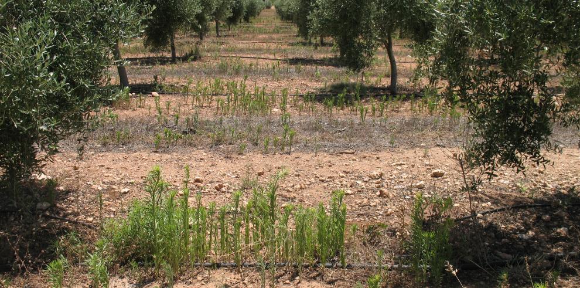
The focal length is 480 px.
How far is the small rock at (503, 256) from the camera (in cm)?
459.0
